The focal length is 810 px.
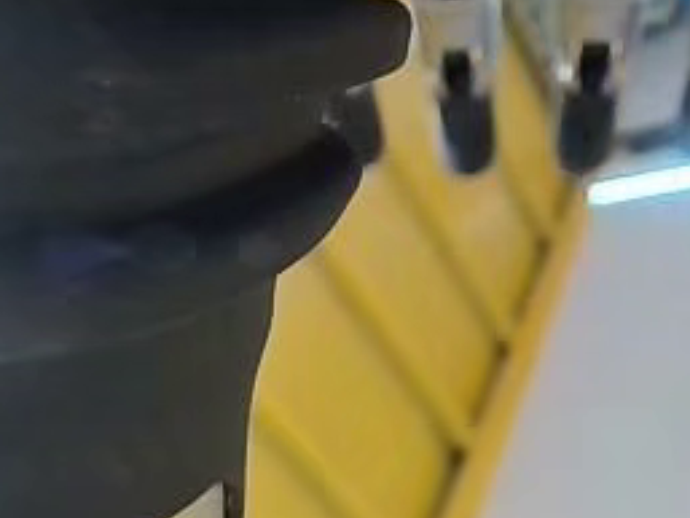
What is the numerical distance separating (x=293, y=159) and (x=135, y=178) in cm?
1.5

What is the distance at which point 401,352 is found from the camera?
0.80 meters

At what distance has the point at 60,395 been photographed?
0.209 ft

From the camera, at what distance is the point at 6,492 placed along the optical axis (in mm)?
69

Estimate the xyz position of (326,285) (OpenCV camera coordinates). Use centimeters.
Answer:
(-1.3, 2.4, 75.5)

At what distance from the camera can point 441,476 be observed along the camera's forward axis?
829 millimetres

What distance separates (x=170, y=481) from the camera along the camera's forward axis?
0.262ft

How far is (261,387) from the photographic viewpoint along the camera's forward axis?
68.4 centimetres

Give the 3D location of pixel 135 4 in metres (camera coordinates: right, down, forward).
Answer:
(-0.012, -0.016, 0.052)

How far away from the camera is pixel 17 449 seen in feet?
0.22

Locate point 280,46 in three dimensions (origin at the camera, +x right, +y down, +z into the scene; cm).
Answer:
(-0.4, -1.5, 6.0)

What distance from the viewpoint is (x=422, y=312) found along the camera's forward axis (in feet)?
2.80

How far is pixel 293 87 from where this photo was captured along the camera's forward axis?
62mm
